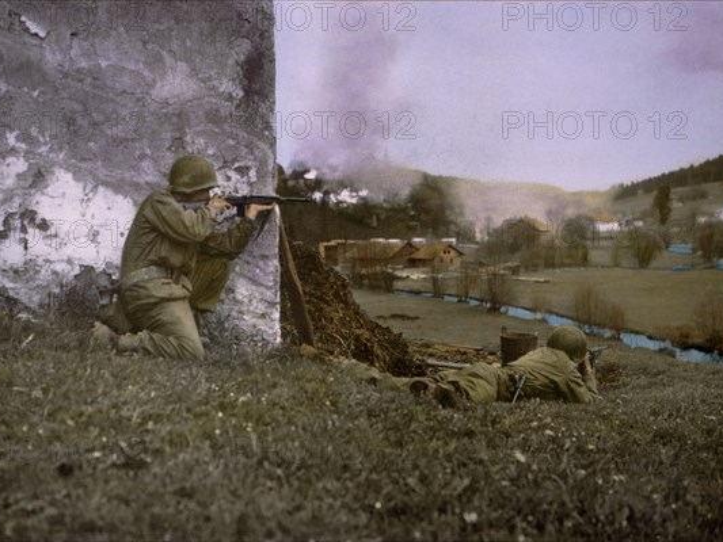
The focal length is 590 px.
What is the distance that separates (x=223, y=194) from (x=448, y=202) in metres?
26.2

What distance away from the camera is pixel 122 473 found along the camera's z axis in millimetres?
3235

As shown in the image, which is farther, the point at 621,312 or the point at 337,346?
the point at 621,312

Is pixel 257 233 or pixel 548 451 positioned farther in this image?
pixel 257 233

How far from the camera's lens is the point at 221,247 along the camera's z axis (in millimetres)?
6005

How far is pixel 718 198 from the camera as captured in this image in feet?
72.0

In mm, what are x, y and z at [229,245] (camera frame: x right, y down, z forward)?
(-1330, -253, 6012)

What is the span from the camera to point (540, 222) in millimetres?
25723

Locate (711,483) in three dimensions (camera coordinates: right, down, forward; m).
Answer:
(2.44, 1.48, 4.14)

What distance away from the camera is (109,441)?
3.57m

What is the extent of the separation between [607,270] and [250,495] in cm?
2002

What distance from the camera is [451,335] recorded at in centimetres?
1676

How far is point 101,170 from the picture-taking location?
5.78 meters

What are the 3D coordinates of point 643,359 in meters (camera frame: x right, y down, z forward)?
(6.42, 2.02, 13.50)

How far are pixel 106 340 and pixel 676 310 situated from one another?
59.0 ft

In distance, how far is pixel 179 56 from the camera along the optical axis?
19.7 ft

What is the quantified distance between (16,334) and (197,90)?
288 cm

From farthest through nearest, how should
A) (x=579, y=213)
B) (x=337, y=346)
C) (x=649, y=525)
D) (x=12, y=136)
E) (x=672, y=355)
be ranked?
(x=579, y=213), (x=672, y=355), (x=337, y=346), (x=12, y=136), (x=649, y=525)

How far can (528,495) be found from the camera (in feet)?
11.7

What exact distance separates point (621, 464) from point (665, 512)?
0.80 m

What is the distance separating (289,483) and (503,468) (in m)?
1.45

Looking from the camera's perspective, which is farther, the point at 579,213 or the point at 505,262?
the point at 579,213

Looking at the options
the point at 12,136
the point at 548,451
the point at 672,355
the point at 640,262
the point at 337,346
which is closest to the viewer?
the point at 548,451
